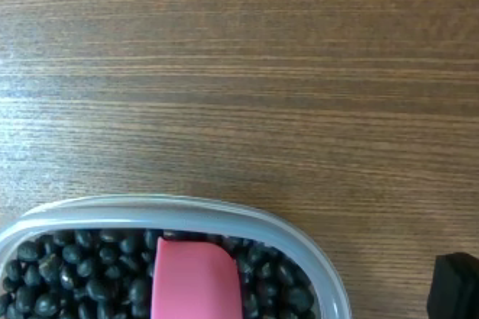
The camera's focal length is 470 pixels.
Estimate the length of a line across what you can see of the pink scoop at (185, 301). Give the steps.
True size ≈ 3.7 cm
Endpoints: (152, 301), (240, 301)
Size in the image = 240 - 152 = 88 px
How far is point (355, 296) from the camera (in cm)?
23.6
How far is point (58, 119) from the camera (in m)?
0.281
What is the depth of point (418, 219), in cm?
23.3
